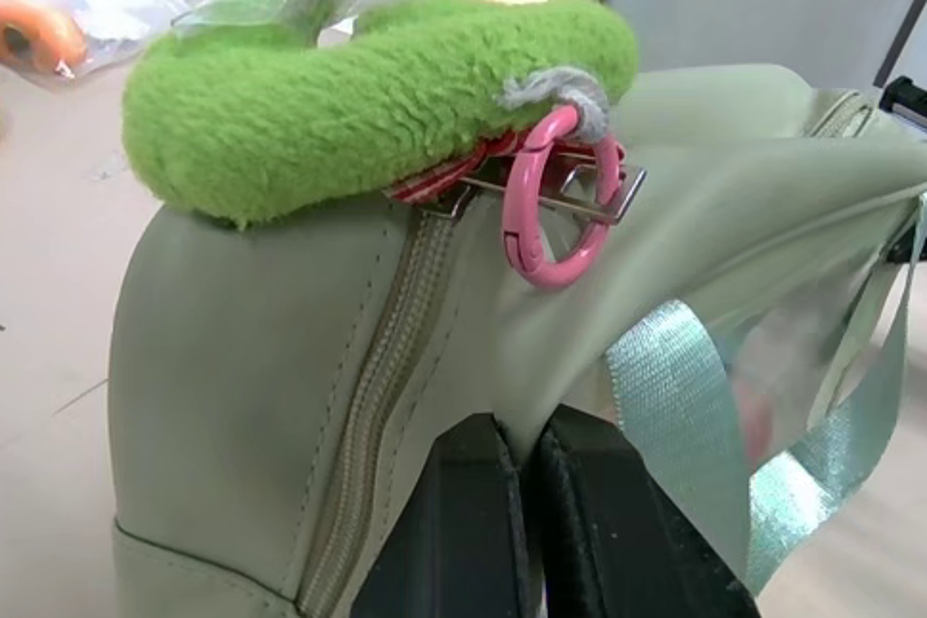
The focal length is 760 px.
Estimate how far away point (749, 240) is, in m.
0.12
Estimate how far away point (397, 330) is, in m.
0.11
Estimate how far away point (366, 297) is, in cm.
11.5
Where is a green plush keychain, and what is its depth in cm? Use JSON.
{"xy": [359, 96], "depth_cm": 10.0}
